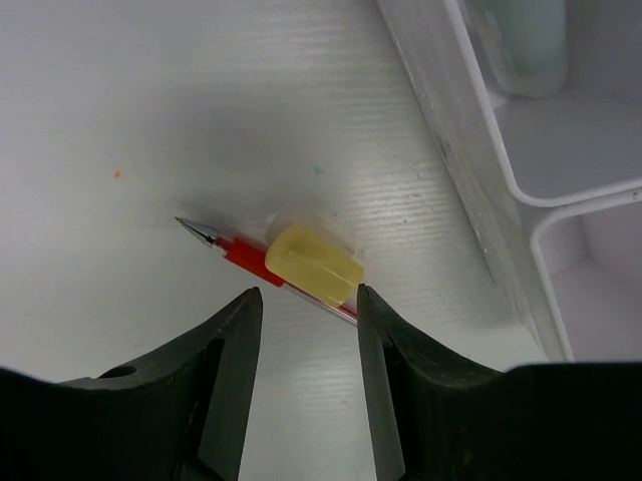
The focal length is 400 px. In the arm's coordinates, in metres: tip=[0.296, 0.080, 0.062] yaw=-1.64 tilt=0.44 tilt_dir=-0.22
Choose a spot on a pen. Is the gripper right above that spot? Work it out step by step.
Pen: at (235, 250)
Spot straight below the gripper: (306, 261)
Offset right in the image ≈ -0.031 m
Offset up in the image ≈ 0.005 m
Image right, in the arm's axes = (cos(yaw), sin(yaw)) = (cos(-1.64), sin(-1.64)) = (-0.069, -0.998)
Image up, in the arm's axes = (-sin(yaw), cos(yaw)) = (0.998, -0.069)
Move = offset right * image right + offset up * image up = -0.031 * (-0.069, -0.998) + 0.005 * (0.998, -0.069) = (0.007, 0.031) m
Target = tip + move = (0.296, 0.080) + (0.007, 0.031) = (0.303, 0.111) m
Length of the move = sqrt(0.007^2 + 0.031^2) = 0.032 m
Lined up (within 0.02 m)? 0.032 >= 0.02, so no
